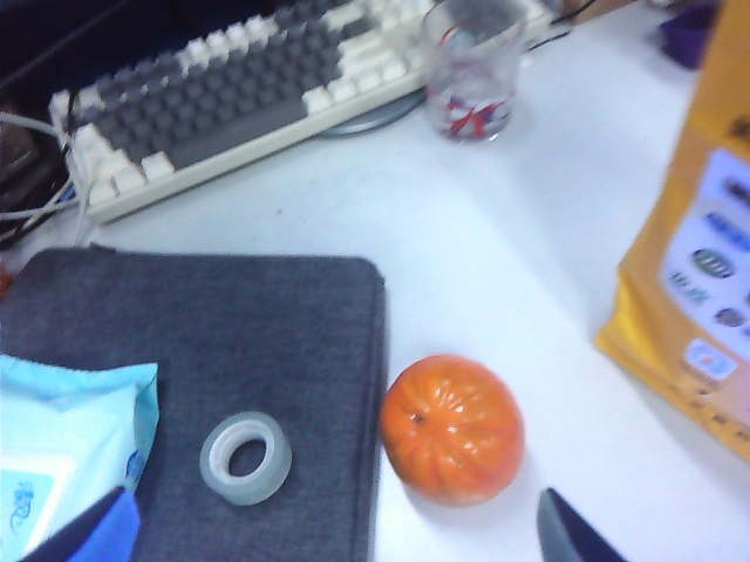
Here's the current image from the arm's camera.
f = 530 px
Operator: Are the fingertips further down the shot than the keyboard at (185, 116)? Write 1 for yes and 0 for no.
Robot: 1.
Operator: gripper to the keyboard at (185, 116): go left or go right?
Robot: Left.
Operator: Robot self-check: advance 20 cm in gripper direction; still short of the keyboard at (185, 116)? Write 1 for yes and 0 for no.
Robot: 1
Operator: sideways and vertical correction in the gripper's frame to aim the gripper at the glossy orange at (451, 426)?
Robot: Right: 4.1 cm, down: 10.9 cm.
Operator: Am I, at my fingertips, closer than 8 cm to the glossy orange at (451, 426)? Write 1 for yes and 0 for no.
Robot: 0
